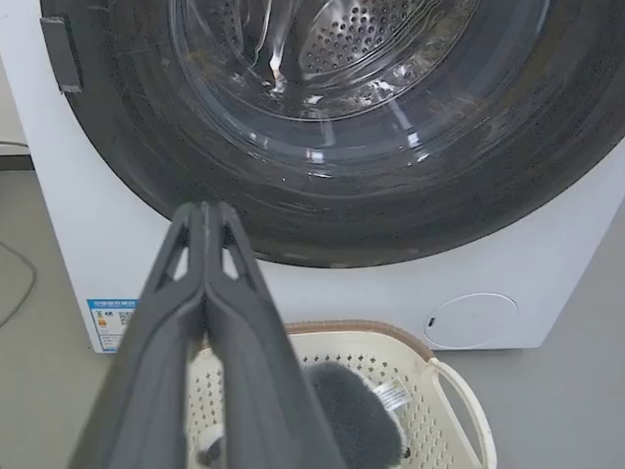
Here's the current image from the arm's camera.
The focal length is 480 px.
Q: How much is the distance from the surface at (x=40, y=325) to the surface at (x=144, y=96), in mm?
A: 517 mm
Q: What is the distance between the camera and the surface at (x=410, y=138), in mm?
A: 496 mm
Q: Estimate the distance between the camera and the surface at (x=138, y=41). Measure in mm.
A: 366 mm
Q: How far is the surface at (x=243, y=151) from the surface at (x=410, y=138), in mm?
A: 166 mm
